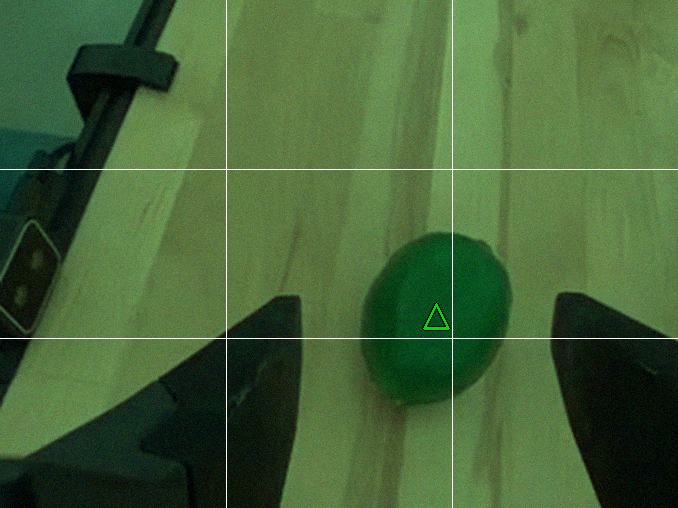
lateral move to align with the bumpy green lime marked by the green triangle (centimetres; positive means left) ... -2
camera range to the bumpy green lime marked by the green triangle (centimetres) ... 30
